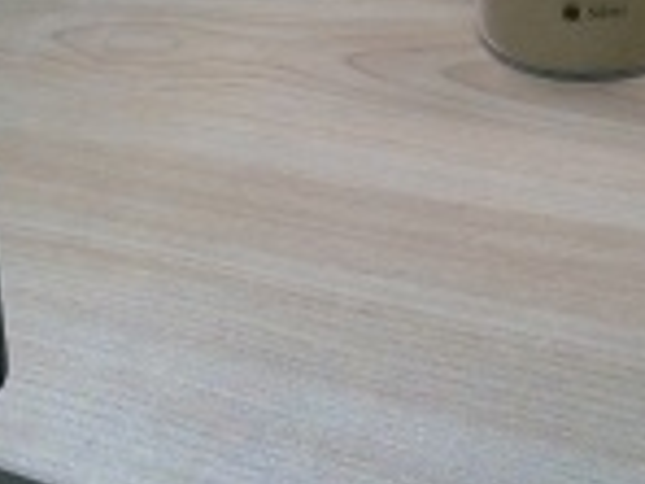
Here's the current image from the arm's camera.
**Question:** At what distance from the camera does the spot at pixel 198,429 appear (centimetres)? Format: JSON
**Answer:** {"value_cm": 17.1}

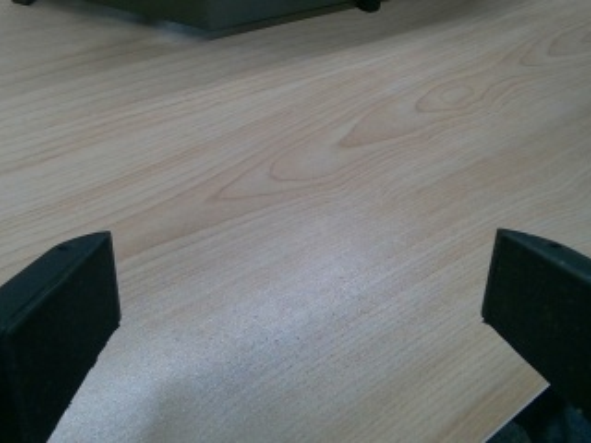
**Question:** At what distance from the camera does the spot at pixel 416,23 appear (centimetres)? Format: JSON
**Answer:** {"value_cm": 35.0}

